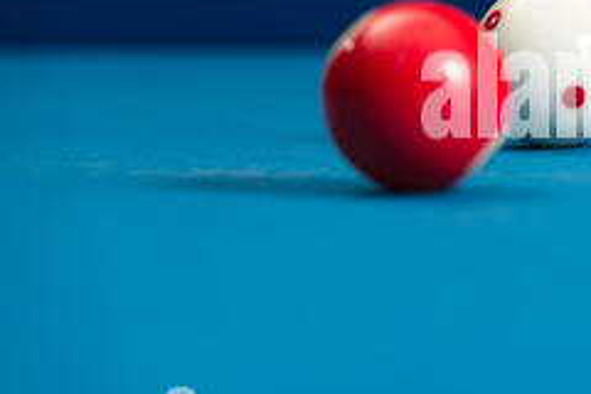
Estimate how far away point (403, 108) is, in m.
0.943
